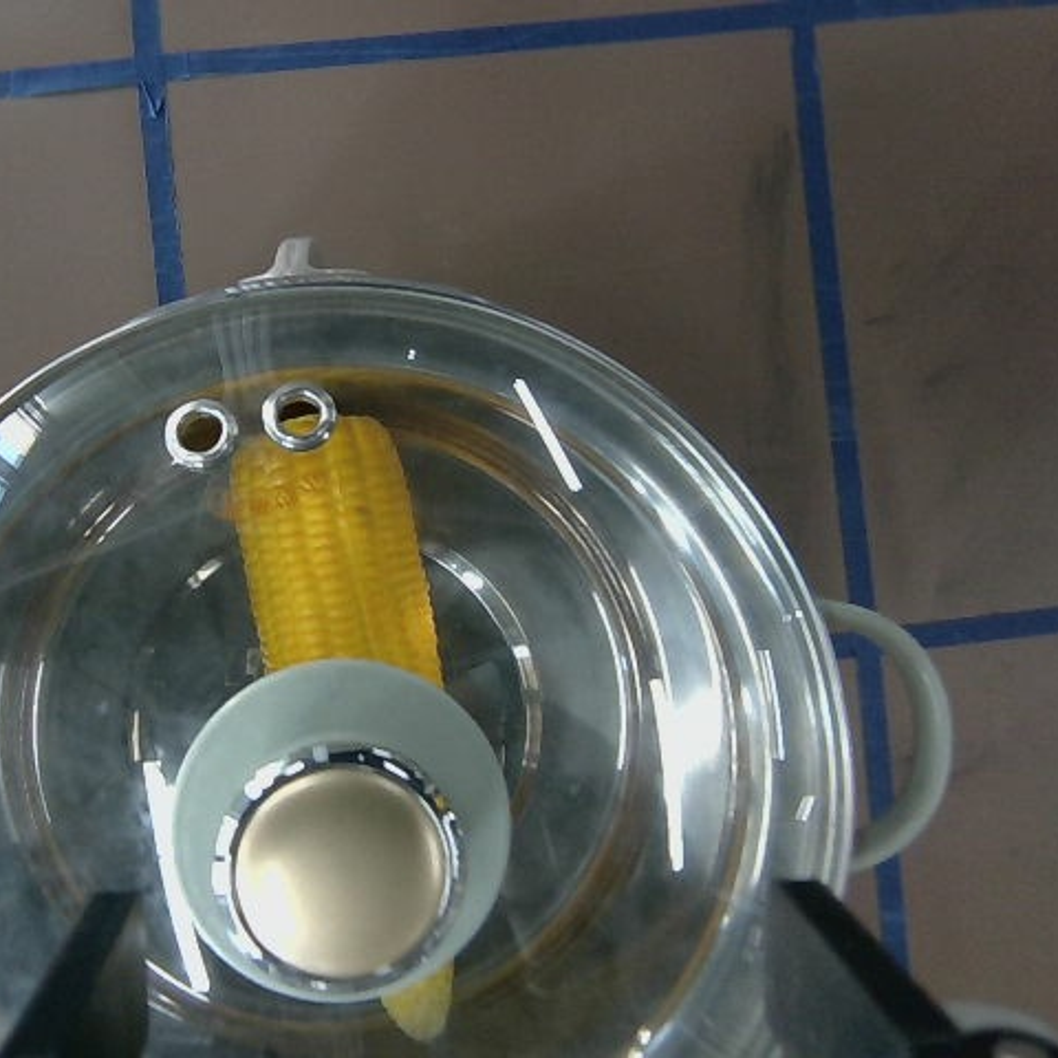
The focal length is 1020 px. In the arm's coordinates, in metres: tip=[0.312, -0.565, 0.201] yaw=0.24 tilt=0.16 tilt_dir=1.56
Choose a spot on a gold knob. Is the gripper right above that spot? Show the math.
Gold knob: pixel (340, 878)
Spot straight below the gripper: (437, 873)
Offset right in the image ≈ -0.016 m
Offset up in the image ≈ 0.000 m
Image right, in the arm's axes = (cos(yaw), sin(yaw)) = (cos(0.24), sin(0.24)) = (0.971, 0.238)
Image up, in the arm's axes = (-sin(yaw), cos(yaw)) = (-0.238, 0.971)
Move = offset right · image right + offset up · image up = -0.016 · (0.971, 0.238) + 0.000 · (-0.238, 0.971) = (-0.016, -0.004) m
Target = tip + move = (0.312, -0.565) + (-0.016, -0.004) = (0.296, -0.569) m
Distance to move = √((-0.016)² + (-0.004)²) = 0.016 m
Lined up (within 0.02 m)? 0.016 < 0.02, so yes
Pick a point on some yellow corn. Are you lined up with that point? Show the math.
Yellow corn: pixel (322, 552)
Spot straight below the gripper: (437, 873)
Offset right in the image ≈ -0.020 m
Offset up in the image ≈ 0.060 m
Image right, in the arm's axes = (cos(yaw), sin(yaw)) = (cos(0.24), sin(0.24)) = (0.971, 0.238)
Image up, in the arm's axes = (-sin(yaw), cos(yaw)) = (-0.238, 0.971)
Move = offset right · image right + offset up · image up = -0.020 · (0.971, 0.238) + 0.060 · (-0.238, 0.971) = (-0.034, 0.053) m
Target = tip + move = (0.312, -0.565) + (-0.034, 0.053) = (0.278, -0.512) m
Distance to move = √((-0.034)² + 0.053²) = 0.063 m
Lined up (within 0.02 m)? 0.063 ≥ 0.02, so no
